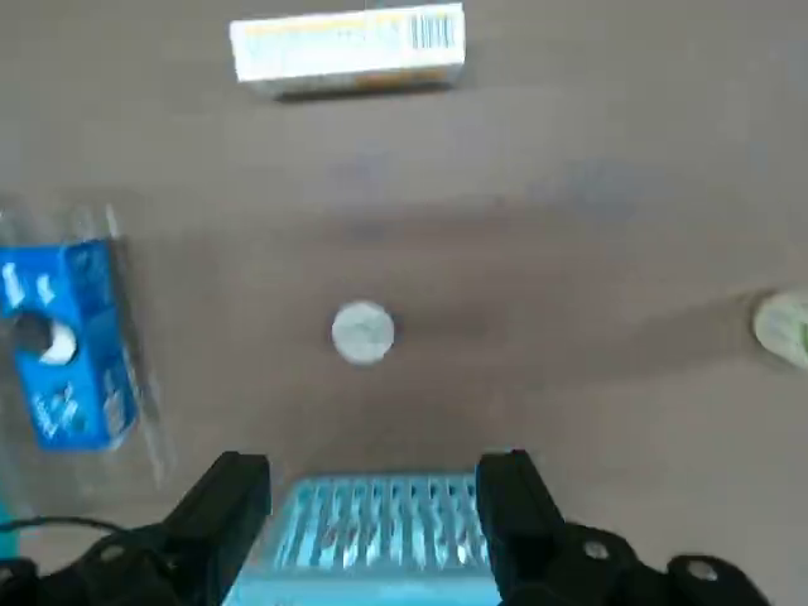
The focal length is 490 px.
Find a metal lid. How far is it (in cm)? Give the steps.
Pixel: (362, 332)
Edges: (331, 332), (394, 332)
Apparent span = 394 - 331 = 63 px
True span ≈ 6.1 cm
Distance = focal length * true span / apparent span = 490 * 6.1 / 63 = 47.4 cm
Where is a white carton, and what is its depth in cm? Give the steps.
Pixel: (347, 47)
Edges: (233, 62), (465, 43)
Apparent span = sqrt((465 - 233)^2 + (62 - 43)^2) = 233 px
True span ≈ 15.8 cm
Distance = focal length * true span / apparent span = 490 * 15.8 / 233 = 33.2 cm
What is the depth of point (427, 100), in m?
0.42
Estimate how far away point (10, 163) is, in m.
0.44
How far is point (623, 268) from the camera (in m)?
0.47
